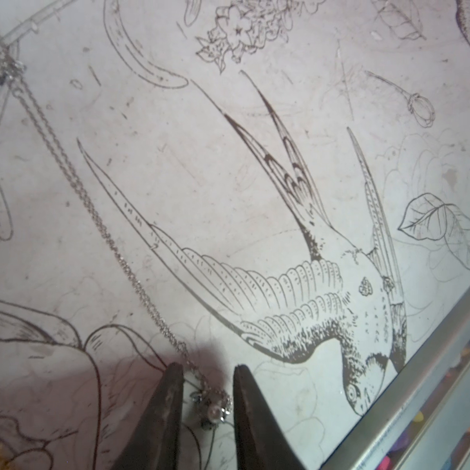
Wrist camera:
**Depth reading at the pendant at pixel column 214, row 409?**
Approximately 10.1 centimeters

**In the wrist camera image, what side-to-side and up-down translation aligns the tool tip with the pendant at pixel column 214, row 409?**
Right 0.2 centimeters, down 1.5 centimeters

